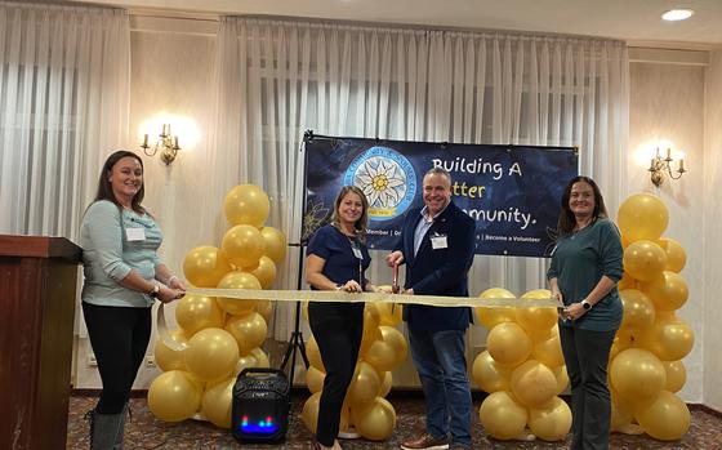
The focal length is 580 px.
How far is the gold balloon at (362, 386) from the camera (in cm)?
337.1
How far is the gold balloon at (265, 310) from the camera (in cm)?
401.6
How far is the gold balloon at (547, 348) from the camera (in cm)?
360.2
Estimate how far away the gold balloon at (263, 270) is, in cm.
390.8
